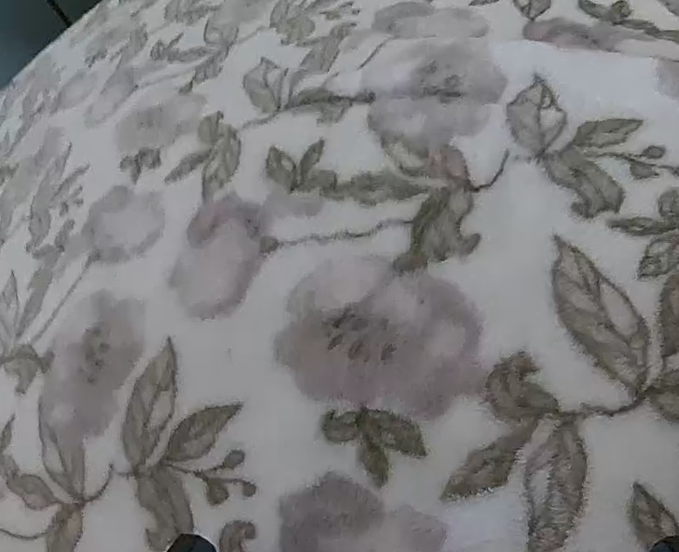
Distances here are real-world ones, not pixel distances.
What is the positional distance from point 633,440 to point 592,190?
9.6 cm

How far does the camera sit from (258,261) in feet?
0.72

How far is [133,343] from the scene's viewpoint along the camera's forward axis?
0.730ft

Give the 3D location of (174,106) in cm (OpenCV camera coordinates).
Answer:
(-10.4, -10.7, 31.3)

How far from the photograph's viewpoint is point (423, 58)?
243mm

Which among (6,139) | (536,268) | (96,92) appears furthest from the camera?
(6,139)

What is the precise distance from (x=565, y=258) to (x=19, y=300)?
28.5 cm

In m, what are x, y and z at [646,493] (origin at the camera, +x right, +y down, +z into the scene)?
(0.088, 0.060, 0.127)

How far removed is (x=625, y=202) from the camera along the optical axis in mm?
179

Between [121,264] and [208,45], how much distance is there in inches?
7.04

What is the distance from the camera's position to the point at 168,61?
0.35 metres

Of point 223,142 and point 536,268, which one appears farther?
point 223,142

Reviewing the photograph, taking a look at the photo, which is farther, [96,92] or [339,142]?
[96,92]

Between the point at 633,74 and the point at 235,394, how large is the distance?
0.689 ft

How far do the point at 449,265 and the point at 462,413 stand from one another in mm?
54

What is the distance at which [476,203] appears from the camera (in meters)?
0.20

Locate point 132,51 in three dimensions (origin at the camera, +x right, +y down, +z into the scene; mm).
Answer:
(-174, -191, 396)

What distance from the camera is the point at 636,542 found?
121 millimetres

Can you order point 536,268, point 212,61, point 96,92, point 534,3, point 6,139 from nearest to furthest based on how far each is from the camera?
point 536,268 → point 534,3 → point 212,61 → point 96,92 → point 6,139

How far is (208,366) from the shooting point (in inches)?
7.94

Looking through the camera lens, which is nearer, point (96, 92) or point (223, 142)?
point (223, 142)

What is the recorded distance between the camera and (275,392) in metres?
0.19

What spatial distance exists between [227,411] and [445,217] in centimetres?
10.8
